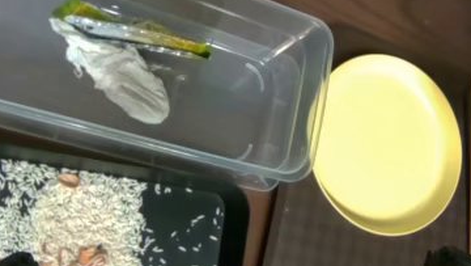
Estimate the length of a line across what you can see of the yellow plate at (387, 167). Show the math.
Actual size ≈ 18.5 cm
Edge pixels: (375, 232), (407, 62)
Size in pixels = √((407 - 375)² + (232 - 62)²) = 173 px
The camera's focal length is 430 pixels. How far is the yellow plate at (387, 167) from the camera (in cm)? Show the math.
Distance = focal length · actual size / size in pixels = 430 · 18.5 / 173 = 46.0 cm
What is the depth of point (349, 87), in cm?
45.1
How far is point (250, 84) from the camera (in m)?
0.417
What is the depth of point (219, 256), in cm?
38.4
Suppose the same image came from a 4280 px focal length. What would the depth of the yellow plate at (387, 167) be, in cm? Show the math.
Distance = focal length · actual size / size in pixels = 4280 · 18.5 / 173 = 457.7 cm
